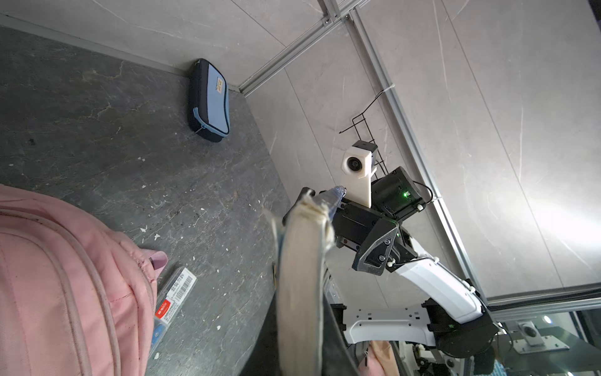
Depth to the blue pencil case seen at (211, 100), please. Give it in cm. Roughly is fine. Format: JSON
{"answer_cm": 58}
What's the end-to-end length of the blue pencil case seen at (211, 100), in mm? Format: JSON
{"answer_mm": 235}
